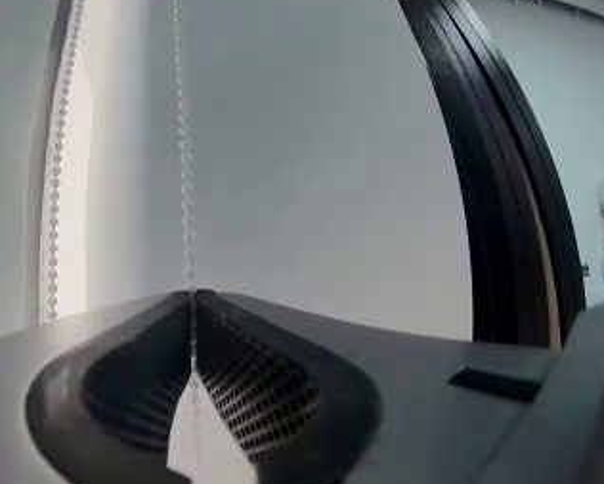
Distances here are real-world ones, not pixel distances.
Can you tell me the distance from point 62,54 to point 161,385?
0.197 metres

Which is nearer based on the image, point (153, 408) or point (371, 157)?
point (153, 408)

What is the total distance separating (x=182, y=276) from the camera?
137mm

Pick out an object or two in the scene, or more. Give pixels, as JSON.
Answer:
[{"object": "bead chain", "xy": [182, 111]}]

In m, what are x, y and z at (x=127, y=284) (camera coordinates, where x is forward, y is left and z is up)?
(0.135, 0.087, -0.027)

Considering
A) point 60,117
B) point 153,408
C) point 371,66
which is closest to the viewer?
point 153,408

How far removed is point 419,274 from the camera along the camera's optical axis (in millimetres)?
167

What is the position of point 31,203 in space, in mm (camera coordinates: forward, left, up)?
(109, 141, 12)

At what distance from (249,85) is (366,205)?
3.58 inches

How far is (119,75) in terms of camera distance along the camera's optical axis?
0.409 feet

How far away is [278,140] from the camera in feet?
0.485

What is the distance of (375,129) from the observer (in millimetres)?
161

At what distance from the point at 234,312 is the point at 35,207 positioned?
0.124m

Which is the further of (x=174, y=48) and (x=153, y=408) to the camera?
(x=174, y=48)

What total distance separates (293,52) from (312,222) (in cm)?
10.0

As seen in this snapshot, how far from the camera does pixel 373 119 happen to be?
0.529 feet

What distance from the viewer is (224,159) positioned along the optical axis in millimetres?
141

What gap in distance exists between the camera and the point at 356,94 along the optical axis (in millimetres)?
159
